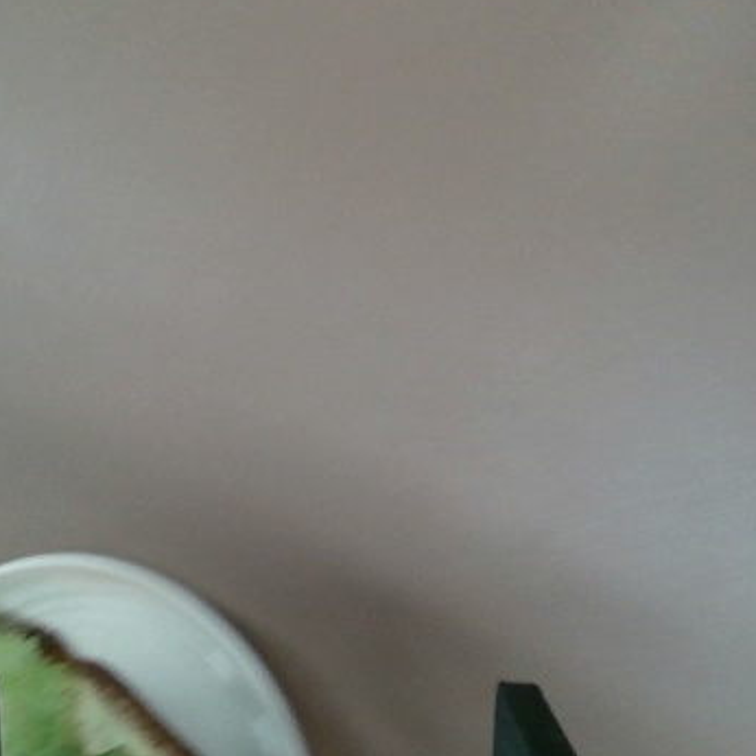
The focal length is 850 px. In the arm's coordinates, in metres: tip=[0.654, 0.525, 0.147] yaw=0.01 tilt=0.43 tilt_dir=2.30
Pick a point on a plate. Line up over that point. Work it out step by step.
Plate: at (119, 615)
Where the gripper would land: (400, 636)
Offset right in the image ≈ -0.107 m
Offset up in the image ≈ 0.008 m
Image right, in the arm's axes = (cos(yaw), sin(yaw)) = (cos(0.01), sin(0.01)) = (1.000, 0.010)
Image up, in the arm's axes = (-sin(yaw), cos(yaw)) = (-0.010, 1.000)
Move = offset right · image right + offset up · image up = -0.107 · (1.000, 0.010) + 0.008 · (-0.010, 1.000) = (-0.107, 0.007) m
Goal = tip + move = (0.654, 0.525) + (-0.107, 0.007) = (0.547, 0.532) m
Length of the move = √((-0.107)² + 0.007²) = 0.107 m
Already lined up (within 0.02 m)? 0.107 ≥ 0.02, so no
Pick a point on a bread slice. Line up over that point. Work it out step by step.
Bread slice: at (71, 717)
Where the gripper would land: (400, 636)
Offset right in the image ≈ -0.124 m
Offset up in the image ≈ -0.030 m
Image right, in the arm's axes = (cos(yaw), sin(yaw)) = (cos(0.01), sin(0.01)) = (1.000, 0.010)
Image up, in the arm's axes = (-sin(yaw), cos(yaw)) = (-0.010, 1.000)
Move = offset right · image right + offset up · image up = -0.124 · (1.000, 0.010) + (-0.030) · (-0.010, 1.000) = (-0.124, -0.031) m
Goal = tip + move = (0.654, 0.525) + (-0.124, -0.031) = (0.530, 0.494) m
Length of the move = √((-0.124)² + (-0.031)²) = 0.128 m
Already lined up (within 0.02 m)? 0.128 ≥ 0.02, so no
